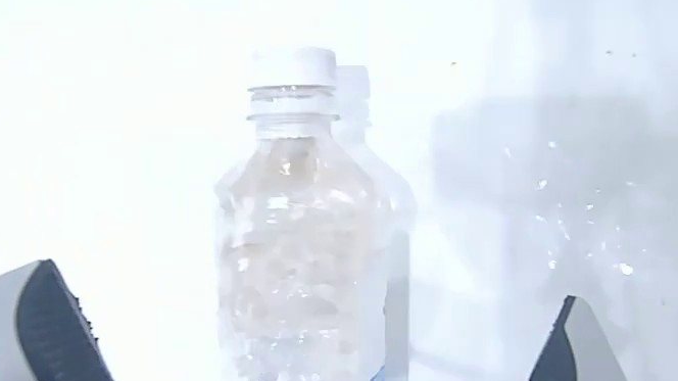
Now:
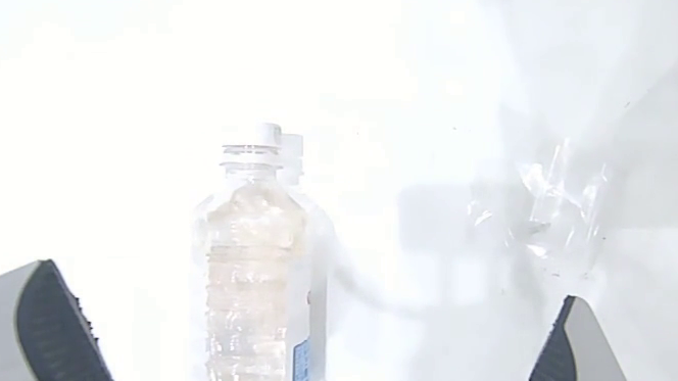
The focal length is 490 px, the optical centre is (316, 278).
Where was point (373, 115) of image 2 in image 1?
[483, 25]
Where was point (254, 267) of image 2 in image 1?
[304, 257]
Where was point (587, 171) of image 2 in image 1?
out of view
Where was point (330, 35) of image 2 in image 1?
out of view
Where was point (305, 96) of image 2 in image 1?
out of view
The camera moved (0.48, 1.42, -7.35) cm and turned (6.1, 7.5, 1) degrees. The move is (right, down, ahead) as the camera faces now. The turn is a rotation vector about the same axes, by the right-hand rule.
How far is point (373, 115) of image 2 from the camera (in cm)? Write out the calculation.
In image 1: (483, 25)
Lens distortion: small
With the camera's turn undone = (483, 25) rotated by (-6.1, -7.5, -1) degrees = (405, 93)
Disparity in x = 405 - 373 = 32 px
Pixels from centre = 405 - 316 = 89 px
Depth = (focal length * move right - pixels from centre * move ahead) / disparity = (490 * 0.48 - 89 * (-7.35)) / 32 = (235.2 - (-654.15)) / 32 = 889.35 / 32 = 27.8 cm
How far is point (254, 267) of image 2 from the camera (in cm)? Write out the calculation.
In image 1: (304, 257)
Lens distortion: small
With the camera's turn undone = (304, 257) rotated by (-6.1, -7.5, -1) degrees = (239, 310)
Disparity in y = 310 - 267 = 43 px
Pixels from centre = 310 - 278 = 32 px
Depth = (focal length * move down - pixels from centre * move ahead) / disparity = (490 * 1.42 - 32 * (-7.35)) / 43 = (695.8 - (-235.2)) / 43 = 931 / 43 = 21.7 cm
